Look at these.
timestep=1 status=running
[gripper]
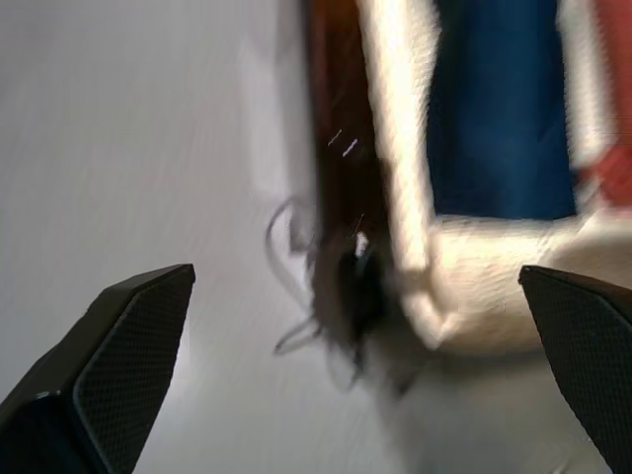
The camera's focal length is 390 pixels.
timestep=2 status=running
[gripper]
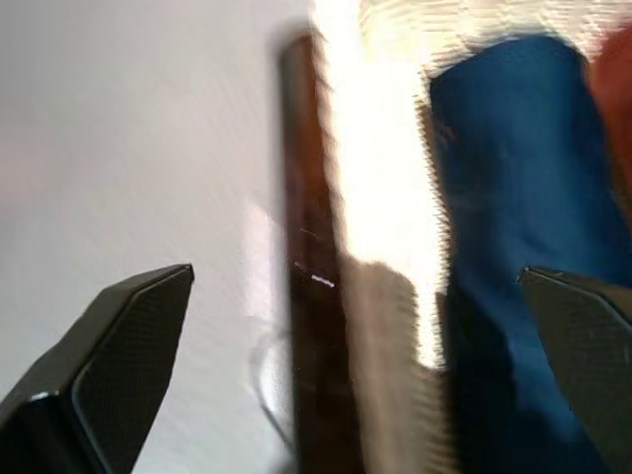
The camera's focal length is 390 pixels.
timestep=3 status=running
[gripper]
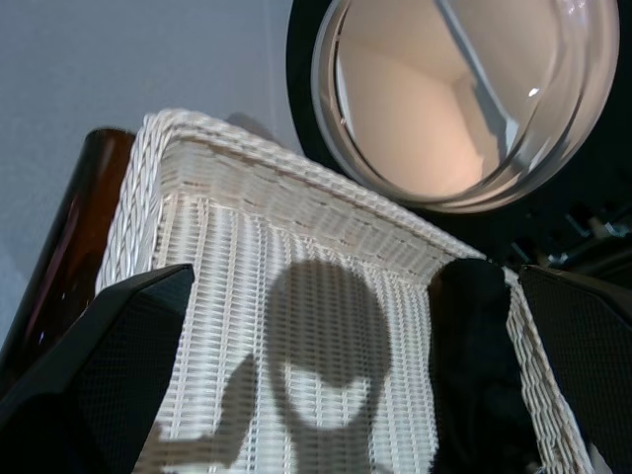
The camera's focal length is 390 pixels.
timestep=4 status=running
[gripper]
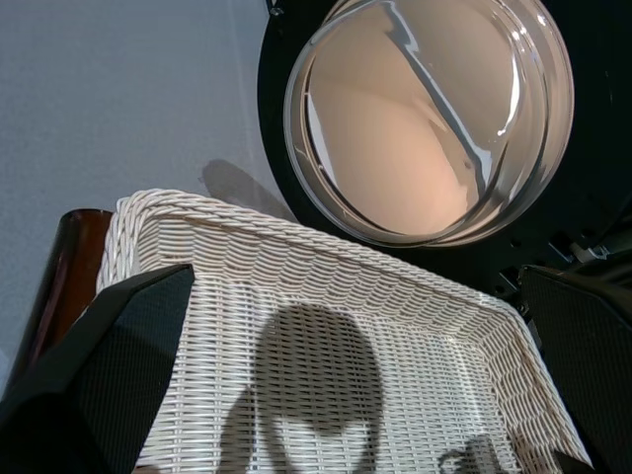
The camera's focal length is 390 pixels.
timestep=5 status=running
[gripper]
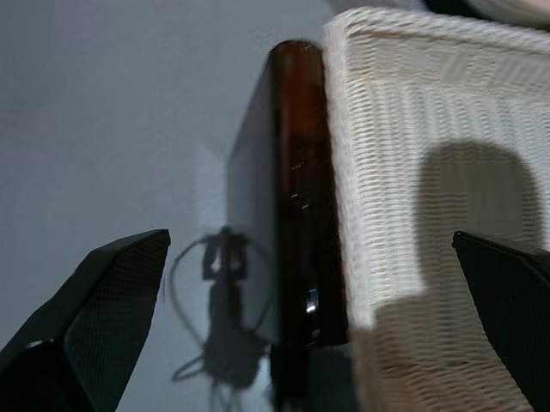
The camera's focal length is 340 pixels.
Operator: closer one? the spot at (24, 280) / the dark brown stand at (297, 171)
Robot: That would be the dark brown stand at (297, 171).
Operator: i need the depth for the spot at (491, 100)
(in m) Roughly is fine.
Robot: Roughly 0.35 m from the viewpoint.
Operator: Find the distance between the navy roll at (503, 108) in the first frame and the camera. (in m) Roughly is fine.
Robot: Around 0.22 m.
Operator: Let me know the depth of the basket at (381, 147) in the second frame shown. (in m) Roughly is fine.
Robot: About 0.21 m.
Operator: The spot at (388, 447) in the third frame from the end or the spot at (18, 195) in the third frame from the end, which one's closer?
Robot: the spot at (388, 447) in the third frame from the end
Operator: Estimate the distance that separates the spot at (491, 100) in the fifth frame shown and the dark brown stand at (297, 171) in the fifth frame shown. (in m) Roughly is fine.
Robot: Somewhere around 0.23 m.
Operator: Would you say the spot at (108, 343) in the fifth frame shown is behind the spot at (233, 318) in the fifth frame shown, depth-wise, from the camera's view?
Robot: No
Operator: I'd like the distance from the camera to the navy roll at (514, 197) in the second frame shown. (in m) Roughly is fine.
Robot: Somewhere near 0.17 m.
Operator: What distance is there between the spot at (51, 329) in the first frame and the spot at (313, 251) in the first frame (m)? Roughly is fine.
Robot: That's roughly 0.46 m.
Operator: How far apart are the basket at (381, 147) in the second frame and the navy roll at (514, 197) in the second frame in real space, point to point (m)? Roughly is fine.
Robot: Close to 0.07 m.
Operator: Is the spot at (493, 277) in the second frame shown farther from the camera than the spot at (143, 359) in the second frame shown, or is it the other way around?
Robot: Looks like the spot at (493, 277) in the second frame shown.
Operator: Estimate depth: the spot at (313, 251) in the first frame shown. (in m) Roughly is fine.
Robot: Estimated at 0.59 m.
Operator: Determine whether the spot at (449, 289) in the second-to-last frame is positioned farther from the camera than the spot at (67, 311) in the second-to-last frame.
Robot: Yes
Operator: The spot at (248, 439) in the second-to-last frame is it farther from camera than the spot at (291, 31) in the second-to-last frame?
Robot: No
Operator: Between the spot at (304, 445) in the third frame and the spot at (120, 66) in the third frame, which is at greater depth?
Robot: That's the spot at (120, 66) in the third frame.
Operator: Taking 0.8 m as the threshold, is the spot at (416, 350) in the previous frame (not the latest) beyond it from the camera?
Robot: No
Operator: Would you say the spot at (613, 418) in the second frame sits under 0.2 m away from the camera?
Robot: Yes
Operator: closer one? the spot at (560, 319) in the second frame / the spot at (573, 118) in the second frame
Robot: It's the spot at (560, 319) in the second frame.
